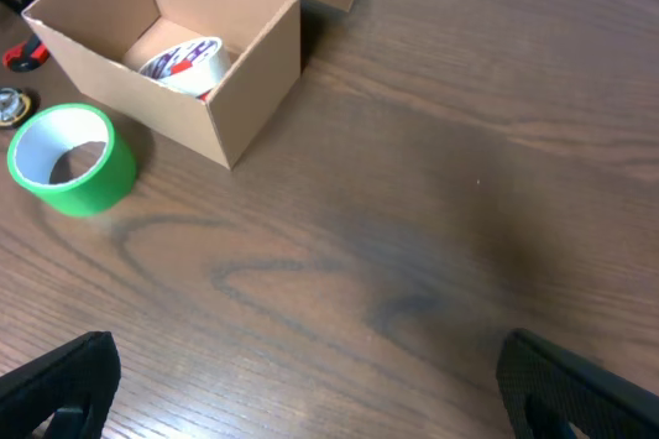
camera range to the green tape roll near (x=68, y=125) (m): 0.366
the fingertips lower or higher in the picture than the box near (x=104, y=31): lower
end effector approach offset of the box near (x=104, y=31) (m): 0.366
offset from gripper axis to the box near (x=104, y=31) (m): 0.204 left / 0.073 up
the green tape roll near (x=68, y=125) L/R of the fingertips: left
